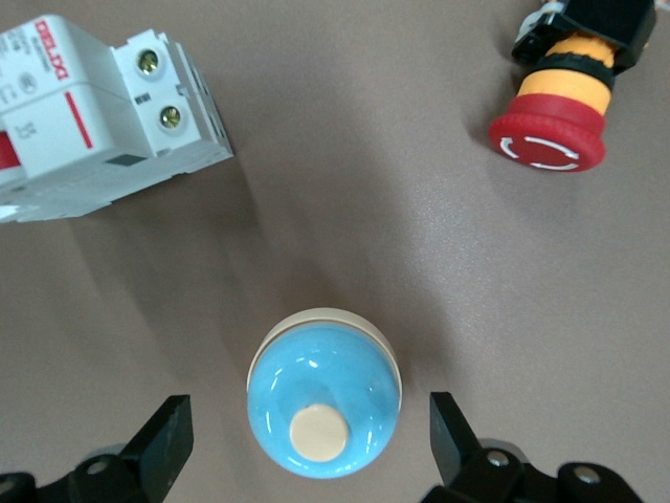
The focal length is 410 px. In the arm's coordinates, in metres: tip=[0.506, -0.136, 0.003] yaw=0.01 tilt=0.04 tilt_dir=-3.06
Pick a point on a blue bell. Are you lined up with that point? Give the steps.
Blue bell: pixel (322, 393)
Spot straight below the gripper: (310, 400)
Gap right in the picture ~ 0.007 m
Gap up in the picture ~ 0.016 m
Picture right, in the arm's axes = (cos(yaw), sin(yaw)) = (cos(0.01), sin(0.01)) = (1.000, 0.010)
Picture up, in the arm's axes = (-sin(yaw), cos(yaw)) = (-0.010, 1.000)
Move = gap right * picture right + gap up * picture up = 0.007 * (1.000, 0.010) + 0.016 * (-0.010, 1.000) = (0.007, 0.016) m
Goal = tip + move = (0.506, -0.136) + (0.007, 0.016) = (0.513, -0.120) m
Length of the move = sqrt(0.007**2 + 0.016**2) = 0.017 m
Lined up (within 0.02 m)? 0.017 < 0.02, so yes
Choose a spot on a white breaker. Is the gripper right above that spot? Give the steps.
White breaker: pixel (93, 117)
Spot straight below the gripper: (310, 400)
Gap right in the picture ~ -0.049 m
Gap up in the picture ~ 0.102 m
Picture right, in the arm's axes = (cos(yaw), sin(yaw)) = (cos(0.01), sin(0.01)) = (1.000, 0.010)
Picture up, in the arm's axes = (-sin(yaw), cos(yaw)) = (-0.010, 1.000)
Move = gap right * picture right + gap up * picture up = -0.049 * (1.000, 0.010) + 0.102 * (-0.010, 1.000) = (-0.050, 0.102) m
Goal = tip + move = (0.506, -0.136) + (-0.050, 0.102) = (0.456, -0.034) m
Length of the move = sqrt((-0.050)**2 + 0.102**2) = 0.114 m
Lined up (within 0.02 m)? 0.114 >= 0.02, so no
